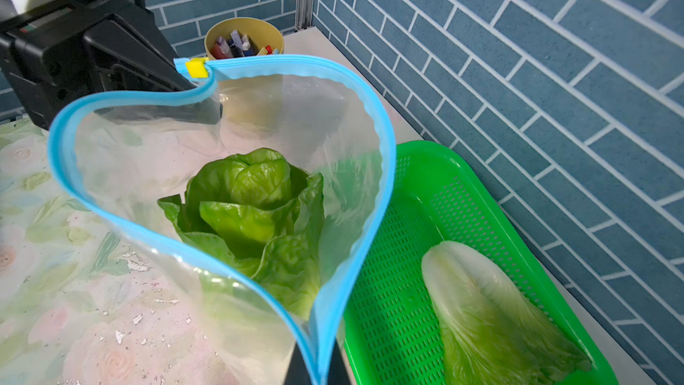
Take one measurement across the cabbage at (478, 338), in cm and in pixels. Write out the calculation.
True size ≈ 13.2 cm
Edge pixels: (444, 373), (523, 295)
Size in pixels = sqrt((523 - 444)^2 + (373 - 295)^2) = 111 px
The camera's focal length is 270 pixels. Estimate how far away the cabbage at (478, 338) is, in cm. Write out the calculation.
Depth = focal length * true size / size in pixels = 270 * 13.2 / 111 = 32.1 cm
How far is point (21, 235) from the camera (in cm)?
38.7
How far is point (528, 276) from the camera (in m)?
0.35
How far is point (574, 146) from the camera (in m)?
0.37
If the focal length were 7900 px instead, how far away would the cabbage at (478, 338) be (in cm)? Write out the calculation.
Depth = focal length * true size / size in pixels = 7900 * 13.2 / 111 = 939.5 cm
